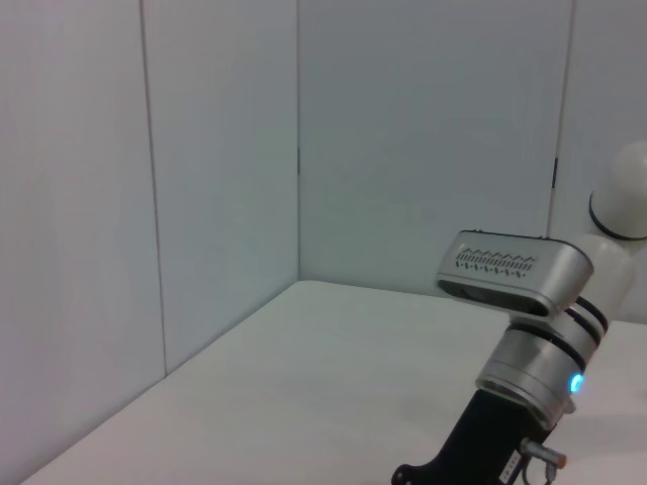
**Question:** What's the range from the camera to the spot at [589, 113]?
**Answer:** 83.3 centimetres

**Question:** Distance from camera: which is greater, the spot at [542, 156] or the spot at [168, 372]?
**Answer:** the spot at [542, 156]

**Question:** which of the spot at [210, 419] and the spot at [538, 77] does the camera see from farther away
**Answer:** the spot at [538, 77]

**Question:** how far is the spot at [538, 77] from the spot at [589, 113] in real life
**Answer:** 8.4 centimetres

**Question:** Let me check the distance from the spot at [168, 372] to the spot at [95, 120].
**Answer:** 30.5 centimetres

